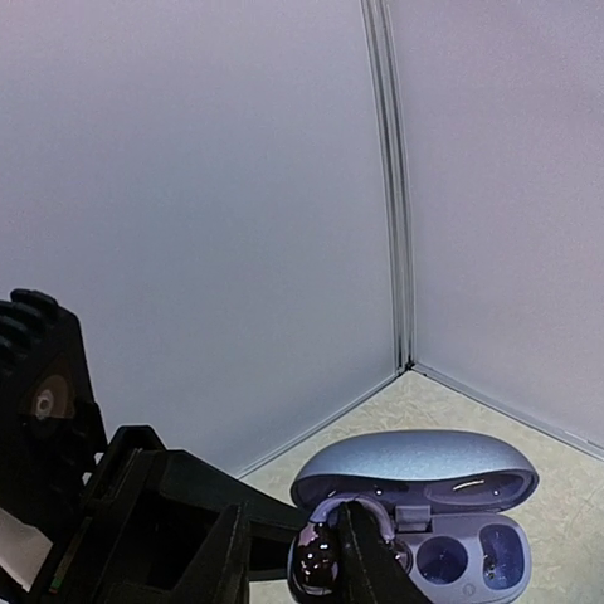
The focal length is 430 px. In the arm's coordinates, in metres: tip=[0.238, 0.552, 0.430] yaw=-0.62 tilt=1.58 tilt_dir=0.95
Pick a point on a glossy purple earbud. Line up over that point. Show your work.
Glossy purple earbud: pixel (320, 558)
Going straight down, the gripper lands at: (294, 526)
Offset right in the image: about 0.006 m
Offset up in the image: about -0.010 m
Image right, in the arm's axes = (cos(yaw), sin(yaw)) = (cos(-0.62), sin(-0.62)) = (0.814, -0.581)
Image up, in the arm's axes = (-sin(yaw), cos(yaw)) = (0.581, 0.814)
Move = offset right * image right + offset up * image up = 0.006 * (0.814, -0.581) + (-0.010) * (0.581, 0.814) = (-0.001, -0.012) m
New position = tip + move = (0.238, 0.552) + (-0.001, -0.012) = (0.237, 0.540) m
Length of the move = sqrt((-0.001)^2 + (-0.012)^2) = 0.012 m
Lined up already (within 0.02 m)? 0.012 < 0.02, so yes
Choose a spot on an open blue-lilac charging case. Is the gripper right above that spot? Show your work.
Open blue-lilac charging case: pixel (437, 485)
Going straight down, the gripper lands at: (294, 526)
Offset right in the image: about 0.036 m
Offset up in the image: about 0.003 m
Image right, in the arm's axes = (cos(yaw), sin(yaw)) = (cos(-0.62), sin(-0.62)) = (0.814, -0.581)
Image up, in the arm's axes = (-sin(yaw), cos(yaw)) = (0.581, 0.814)
Move = offset right * image right + offset up * image up = 0.036 * (0.814, -0.581) + 0.003 * (0.581, 0.814) = (0.031, -0.018) m
New position = tip + move = (0.238, 0.552) + (0.031, -0.018) = (0.269, 0.534) m
Length of the move = sqrt(0.031^2 + (-0.018)^2) = 0.036 m
Lined up (within 0.02 m)? 0.036 >= 0.02, so no
